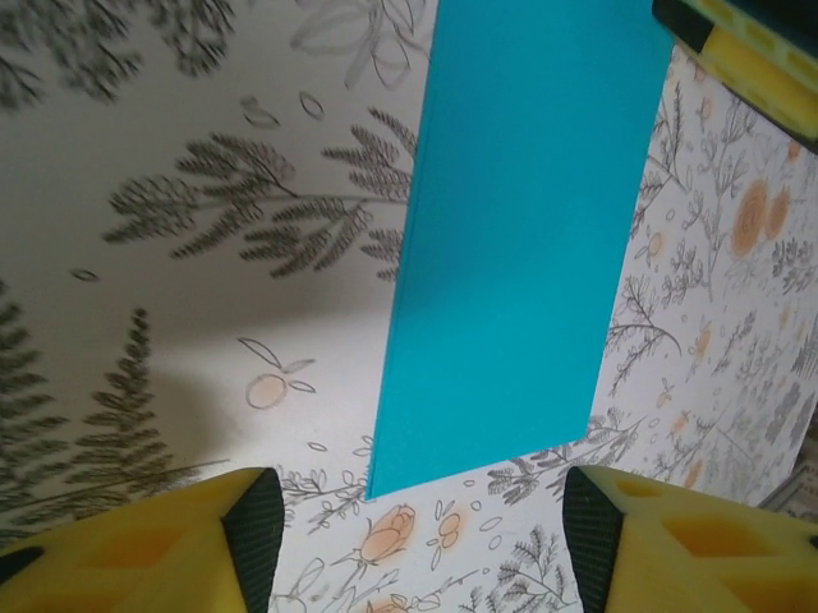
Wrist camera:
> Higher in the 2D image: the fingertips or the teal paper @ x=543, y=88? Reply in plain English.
The teal paper @ x=543, y=88 is higher in the 2D image.
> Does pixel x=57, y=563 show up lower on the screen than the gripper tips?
Yes.
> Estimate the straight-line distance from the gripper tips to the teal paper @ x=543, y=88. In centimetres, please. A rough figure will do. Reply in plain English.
Right now, the teal paper @ x=543, y=88 is 10 cm from the gripper tips.
